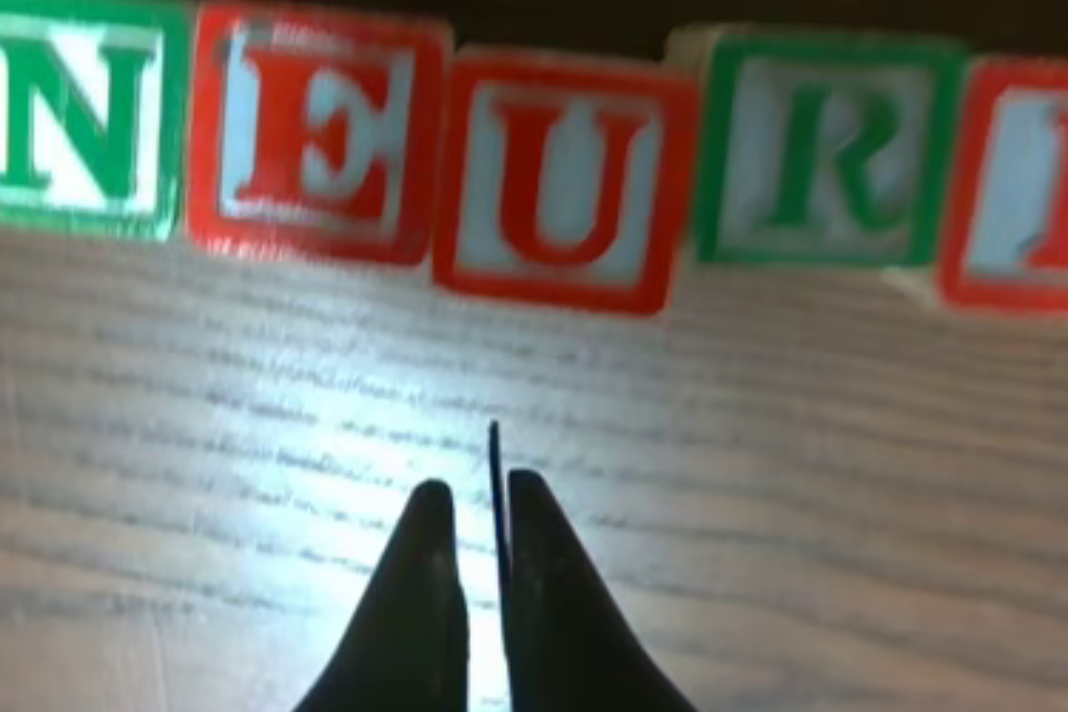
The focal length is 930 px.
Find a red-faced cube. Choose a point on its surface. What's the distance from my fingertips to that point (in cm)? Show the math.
Where the fingertips would meet: pixel (456, 563), depth ≈ 9.5 cm
Red-faced cube: pixel (571, 126), depth ≈ 11.0 cm
Ahead = object depth − fingertip depth = 11.0 − 9.5 = 1.5 cm
Right of the fingertips ≈ 1.4 cm
Down from the fingertips ≈ -4.6 cm
Straight-line distance = √(ahead² + right² + down²) = √(1.5² + 1.4² + (-4.6)²) = 5.0 cm
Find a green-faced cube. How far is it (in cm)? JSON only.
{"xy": [72, 55], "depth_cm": 11.0}
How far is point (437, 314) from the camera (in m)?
0.147
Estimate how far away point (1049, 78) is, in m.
0.107
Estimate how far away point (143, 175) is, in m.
0.113
